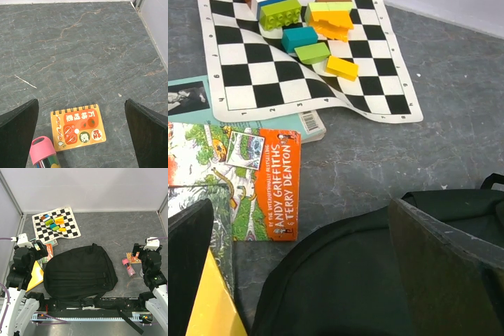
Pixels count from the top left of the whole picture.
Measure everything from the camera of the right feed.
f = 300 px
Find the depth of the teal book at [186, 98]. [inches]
Around 14.5in.

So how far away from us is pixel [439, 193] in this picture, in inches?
Looks like 14.9in.

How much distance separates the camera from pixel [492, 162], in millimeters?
Its depth is about 517mm.

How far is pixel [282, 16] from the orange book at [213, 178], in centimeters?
Straight line: 29.1cm.

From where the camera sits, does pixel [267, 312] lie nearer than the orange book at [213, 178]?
Yes

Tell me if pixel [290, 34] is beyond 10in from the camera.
Yes

